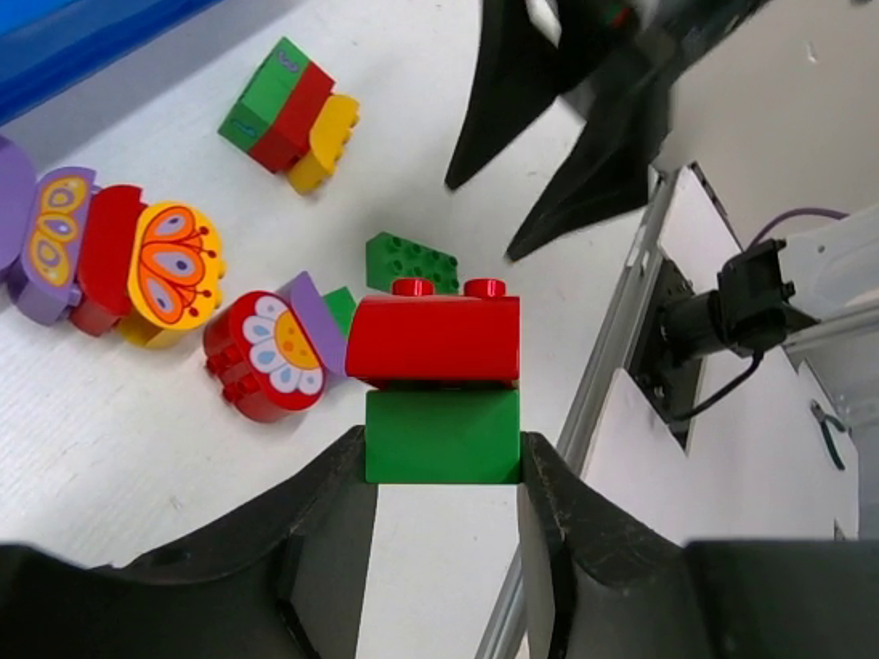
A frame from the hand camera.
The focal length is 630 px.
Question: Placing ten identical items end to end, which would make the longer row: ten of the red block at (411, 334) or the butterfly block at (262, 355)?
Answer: The butterfly block

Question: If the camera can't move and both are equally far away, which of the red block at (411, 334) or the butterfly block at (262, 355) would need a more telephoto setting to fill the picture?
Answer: The red block

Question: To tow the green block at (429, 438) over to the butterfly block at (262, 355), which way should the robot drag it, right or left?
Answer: Left

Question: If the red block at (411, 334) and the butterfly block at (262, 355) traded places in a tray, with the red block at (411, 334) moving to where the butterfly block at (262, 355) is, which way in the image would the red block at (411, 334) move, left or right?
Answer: Left

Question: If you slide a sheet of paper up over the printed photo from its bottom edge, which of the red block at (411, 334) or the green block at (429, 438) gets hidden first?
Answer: The green block

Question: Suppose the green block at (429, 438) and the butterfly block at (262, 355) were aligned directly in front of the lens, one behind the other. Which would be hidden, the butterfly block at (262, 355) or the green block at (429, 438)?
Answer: The butterfly block

